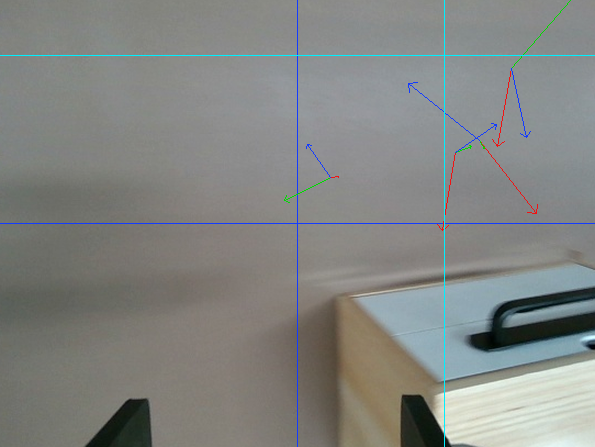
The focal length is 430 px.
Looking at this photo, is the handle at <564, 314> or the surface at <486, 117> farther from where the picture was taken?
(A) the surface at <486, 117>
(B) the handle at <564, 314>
(A) the surface at <486, 117>
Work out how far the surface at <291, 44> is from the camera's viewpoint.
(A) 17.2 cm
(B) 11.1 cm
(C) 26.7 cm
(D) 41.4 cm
(D) 41.4 cm
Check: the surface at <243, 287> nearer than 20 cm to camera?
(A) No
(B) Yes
(A) No
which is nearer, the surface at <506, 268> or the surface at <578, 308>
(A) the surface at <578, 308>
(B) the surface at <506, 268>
(A) the surface at <578, 308>
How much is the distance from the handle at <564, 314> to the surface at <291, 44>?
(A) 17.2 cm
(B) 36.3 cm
(B) 36.3 cm
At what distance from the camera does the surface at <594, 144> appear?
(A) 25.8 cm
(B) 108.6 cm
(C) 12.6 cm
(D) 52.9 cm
(D) 52.9 cm
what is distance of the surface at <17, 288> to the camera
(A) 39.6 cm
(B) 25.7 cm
(A) 39.6 cm
